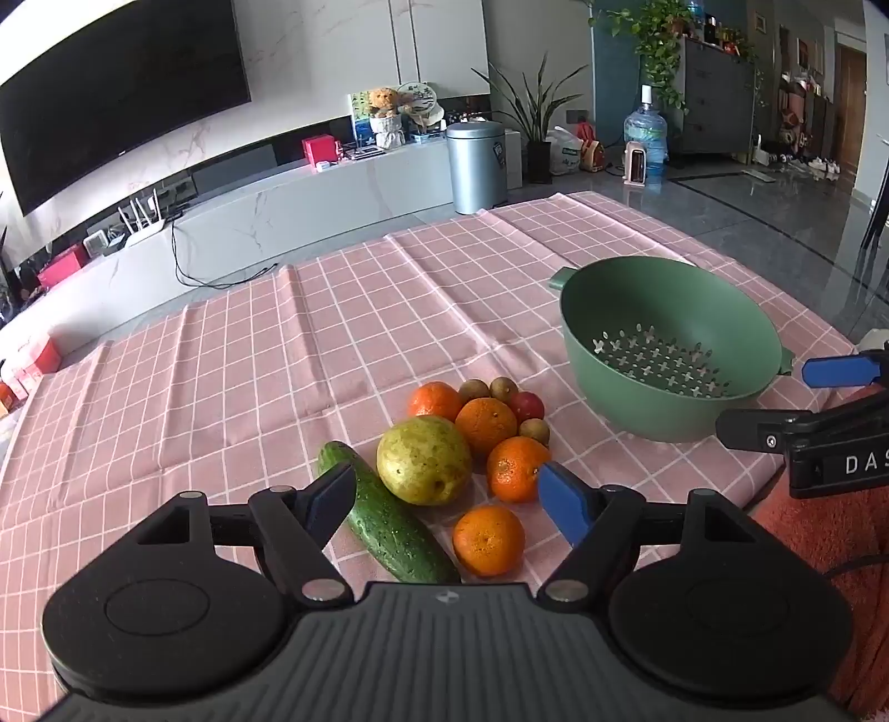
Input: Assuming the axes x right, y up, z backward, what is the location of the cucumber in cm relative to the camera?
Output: [-4.0, -9.3, -24.4]
